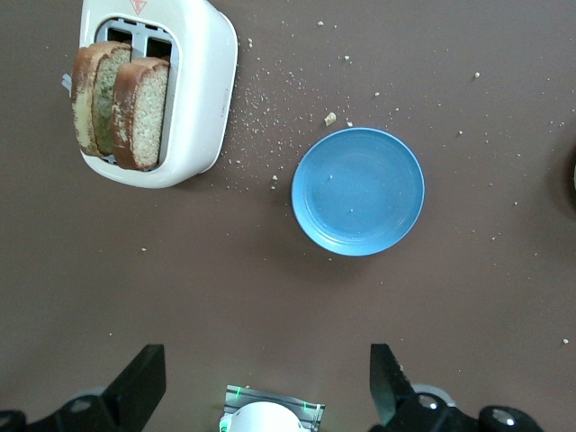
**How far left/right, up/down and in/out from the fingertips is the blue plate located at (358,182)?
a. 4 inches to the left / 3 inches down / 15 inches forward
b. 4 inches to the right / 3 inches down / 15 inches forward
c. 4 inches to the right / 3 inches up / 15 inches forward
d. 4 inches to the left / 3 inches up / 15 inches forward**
c.

